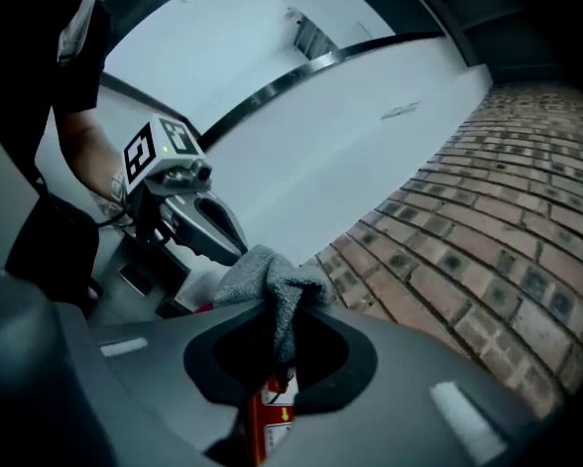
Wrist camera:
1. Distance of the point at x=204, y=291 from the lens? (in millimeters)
About 476 mm.
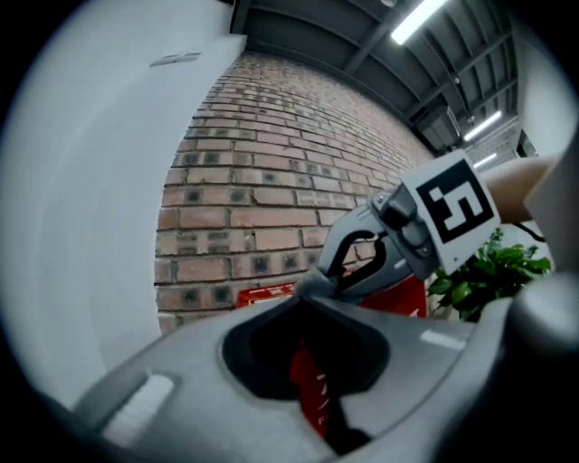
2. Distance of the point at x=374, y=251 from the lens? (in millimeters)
About 442 mm.
